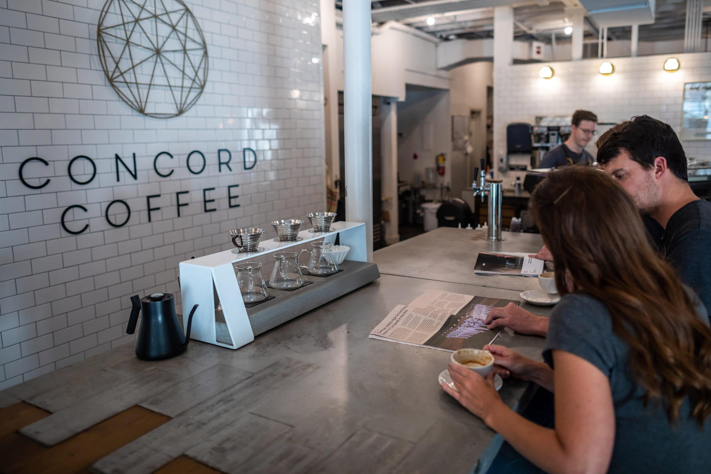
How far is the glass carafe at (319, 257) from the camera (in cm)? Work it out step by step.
Edges: (301, 249), (337, 271)
Real span ≈ 20.5 cm
Span in the image = √((337 - 301)² + (271 - 249)²) = 42 px
Focal length ≈ 510 px
Distance = focal length · real span / span in the image = 510 · 20.5 / 42 = 248.9 cm
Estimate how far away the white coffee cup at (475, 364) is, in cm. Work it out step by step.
Edges: (453, 351), (491, 370)
Real span ≈ 13.1 cm
Span in the image = √((491 - 453)² + (370 - 351)²) = 42 px
Distance = focal length · real span / span in the image = 510 · 13.1 / 42 = 159.1 cm
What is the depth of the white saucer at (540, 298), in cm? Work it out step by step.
Edges: (519, 295), (560, 298)
Real span ≈ 19.0 cm
Span in the image = √((560 - 519)² + (298 - 295)²) = 41 px
Distance = focal length · real span / span in the image = 510 · 19.0 / 41 = 236.3 cm
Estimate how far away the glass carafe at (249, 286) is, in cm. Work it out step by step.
Edges: (246, 262), (256, 303)
Real span ≈ 17.0 cm
Span in the image = √((256 - 246)² + (303 - 262)²) = 42 px
Distance = focal length · real span / span in the image = 510 · 17.0 / 42 = 206.4 cm
